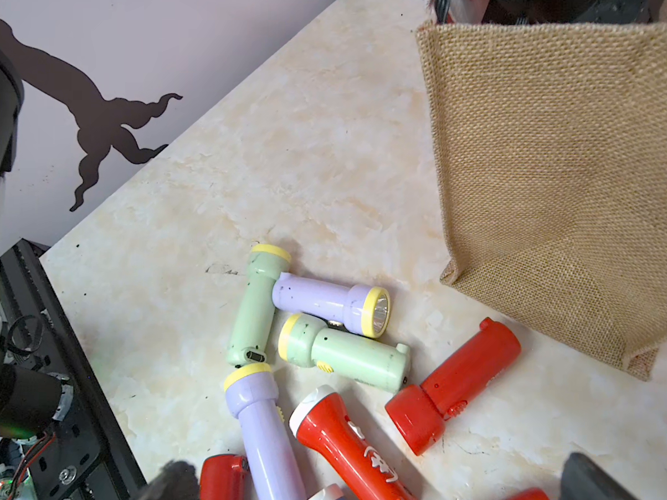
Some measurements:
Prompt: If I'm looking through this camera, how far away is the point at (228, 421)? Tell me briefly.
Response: From the lens, the point at (228, 421) is about 37.9 centimeters away.

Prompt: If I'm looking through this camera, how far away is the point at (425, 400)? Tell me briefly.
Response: From the lens, the point at (425, 400) is about 28.6 centimeters away.

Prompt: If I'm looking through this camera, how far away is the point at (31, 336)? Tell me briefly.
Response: From the lens, the point at (31, 336) is about 51.8 centimeters away.

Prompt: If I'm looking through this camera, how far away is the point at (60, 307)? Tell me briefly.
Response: From the lens, the point at (60, 307) is about 55.1 centimeters away.

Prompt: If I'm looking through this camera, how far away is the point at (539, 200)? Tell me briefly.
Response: From the lens, the point at (539, 200) is about 23.1 centimeters away.

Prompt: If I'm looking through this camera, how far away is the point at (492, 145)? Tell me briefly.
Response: From the lens, the point at (492, 145) is about 21.5 centimeters away.

